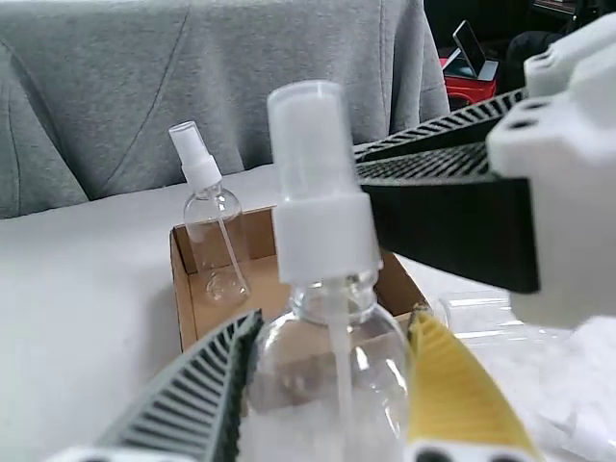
<question>In the actual world, the surface at (294, 41) is how far from the surface at (76, 191)?
[1] 86 mm
[2] 321 mm
[3] 166 mm
[4] 45 mm</question>
<answer>[2]</answer>
<question>Given 40 mm, is the surface at (330, 439) nearer the camera than that?
[1] Yes
[2] No</question>
<answer>[2]</answer>
<question>In three-dimensional space, how far apart are the surface at (114, 73) and the surface at (330, 439)?
[1] 112 mm
[2] 489 mm
[3] 234 mm</question>
<answer>[2]</answer>
<question>Given the surface at (294, 41) and the surface at (433, 447), return the one closer to the camera.
[1] the surface at (294, 41)
[2] the surface at (433, 447)</question>
<answer>[2]</answer>
<question>Find the distance between the surface at (124, 88) and the camera.
[1] 489 mm
[2] 1782 mm
[3] 934 mm</question>
<answer>[1]</answer>
<question>Tell me how far into the scene the surface at (76, 191) sits, measured from the camera.
[1] 857 mm
[2] 539 mm</question>
<answer>[2]</answer>
